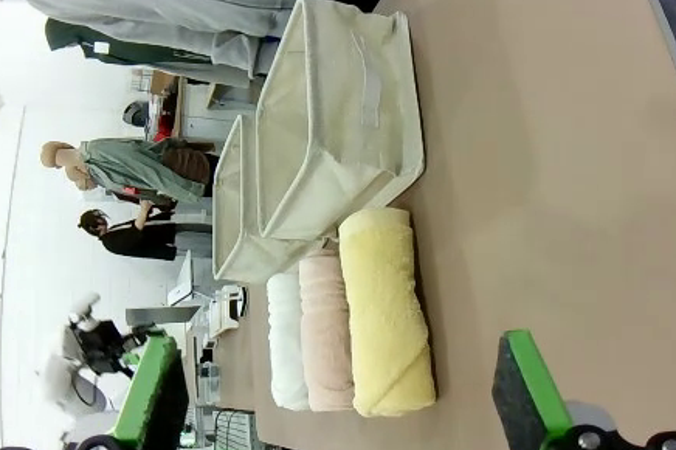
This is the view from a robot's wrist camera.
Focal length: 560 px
Width-wise, the yellow towel comes in at 7.5 centimetres.
The distance between the lens and the yellow towel is 54.6 centimetres.
Based on the photo, the length of the yellow towel is estimated at 21.0 centimetres.
